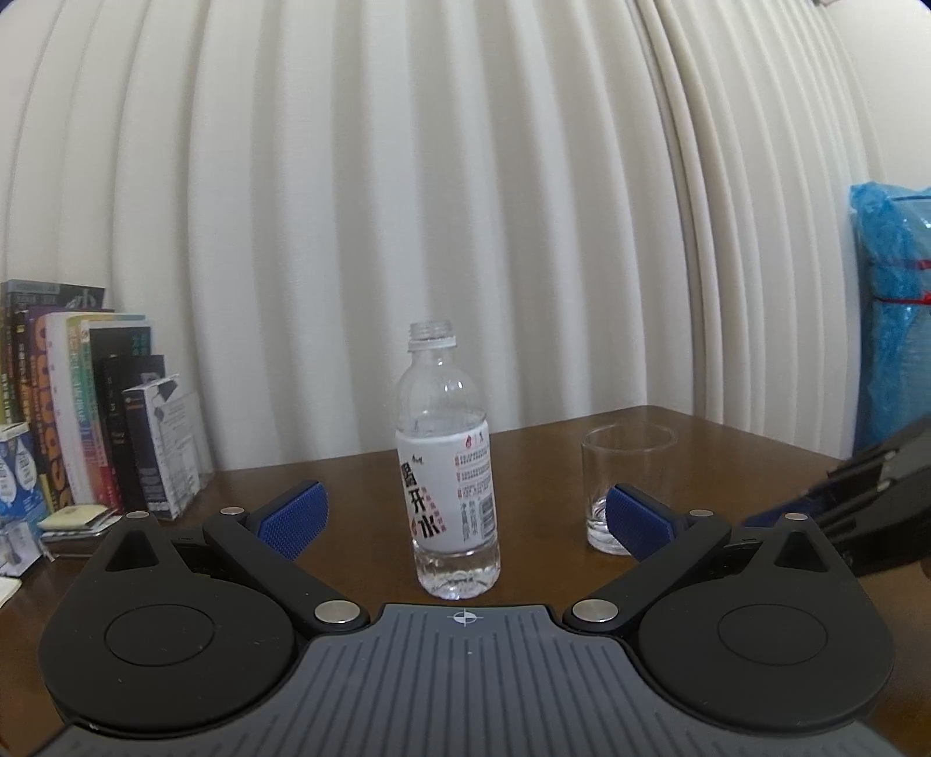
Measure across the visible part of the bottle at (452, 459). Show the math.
Actual size ≈ 5.4 cm
Endpoints: (399, 464), (489, 456)
Size in pixels = √((489 − 399)² + (464 − 456)²) = 90 px
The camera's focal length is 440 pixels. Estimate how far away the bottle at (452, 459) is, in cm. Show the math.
Depth = focal length × actual size / size in pixels = 440 × 5.4 / 90 = 26.4 cm
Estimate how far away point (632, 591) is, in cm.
6.6
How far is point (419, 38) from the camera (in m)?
0.553
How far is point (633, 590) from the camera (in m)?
0.066
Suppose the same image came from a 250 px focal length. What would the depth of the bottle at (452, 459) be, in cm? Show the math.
Depth = focal length × actual size / size in pixels = 250 × 5.4 / 90 = 15.0 cm
